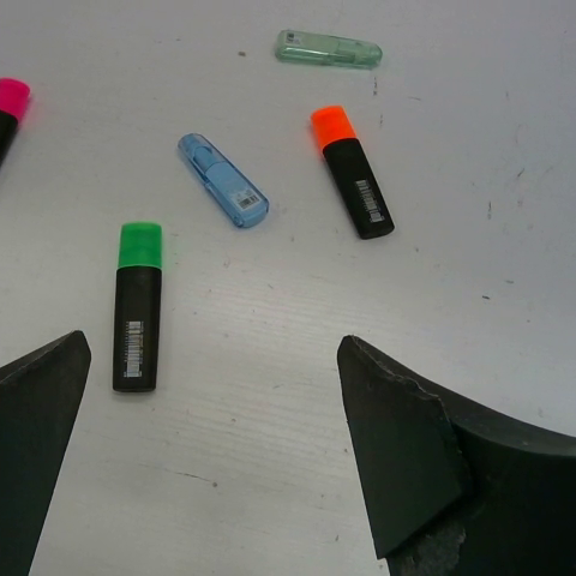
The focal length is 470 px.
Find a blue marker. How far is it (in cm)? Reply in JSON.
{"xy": [244, 203], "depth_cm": 30.5}
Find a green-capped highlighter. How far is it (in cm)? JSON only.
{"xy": [139, 269], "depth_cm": 28.0}
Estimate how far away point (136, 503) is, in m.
0.24
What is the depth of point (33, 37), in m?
0.39
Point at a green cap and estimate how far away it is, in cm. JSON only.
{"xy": [139, 239], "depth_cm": 29.0}
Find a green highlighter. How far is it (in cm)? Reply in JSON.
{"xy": [297, 47], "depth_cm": 37.4}
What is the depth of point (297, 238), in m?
0.31
